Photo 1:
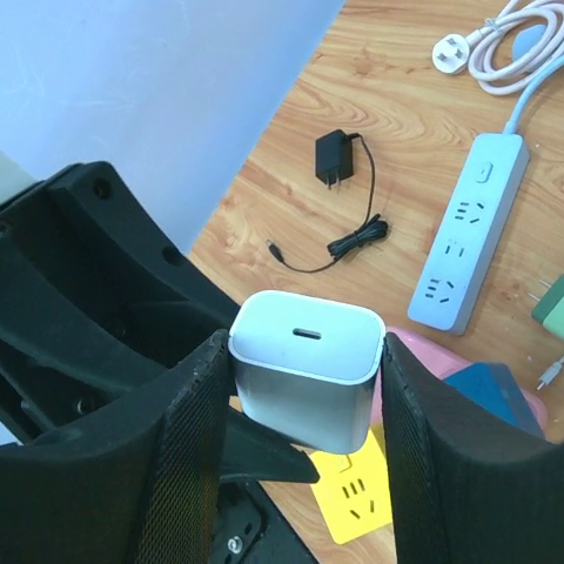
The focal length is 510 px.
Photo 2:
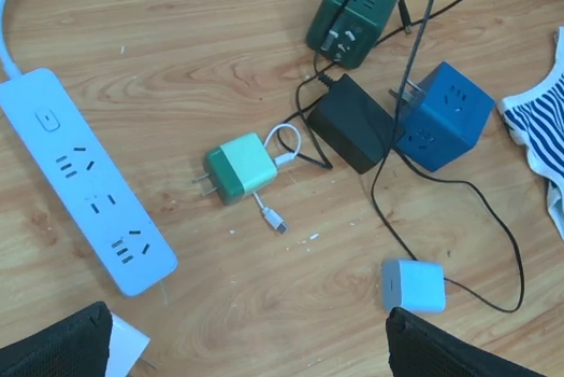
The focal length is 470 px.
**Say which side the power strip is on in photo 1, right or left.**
Right

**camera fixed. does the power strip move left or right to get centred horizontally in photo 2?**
Right

